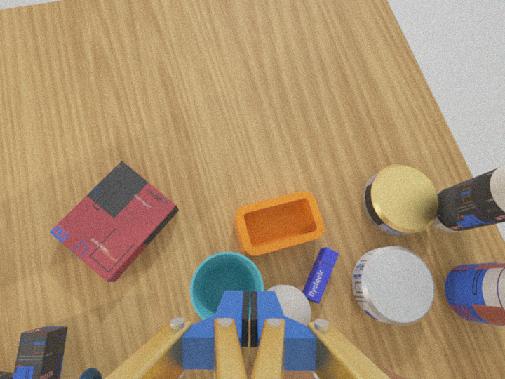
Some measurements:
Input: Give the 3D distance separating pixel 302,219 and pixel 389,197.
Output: 105 mm
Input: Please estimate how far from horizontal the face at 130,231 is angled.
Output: 0 degrees
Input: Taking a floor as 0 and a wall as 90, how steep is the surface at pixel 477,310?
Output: 90 degrees
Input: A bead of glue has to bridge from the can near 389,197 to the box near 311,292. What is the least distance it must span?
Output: 64 mm
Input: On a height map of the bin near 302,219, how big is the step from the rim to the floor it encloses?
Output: 27 mm
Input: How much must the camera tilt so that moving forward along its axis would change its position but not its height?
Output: 73 degrees
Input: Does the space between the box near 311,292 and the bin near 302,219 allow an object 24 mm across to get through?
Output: no
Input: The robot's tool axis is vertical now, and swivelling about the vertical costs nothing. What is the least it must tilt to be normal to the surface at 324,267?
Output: 0 degrees
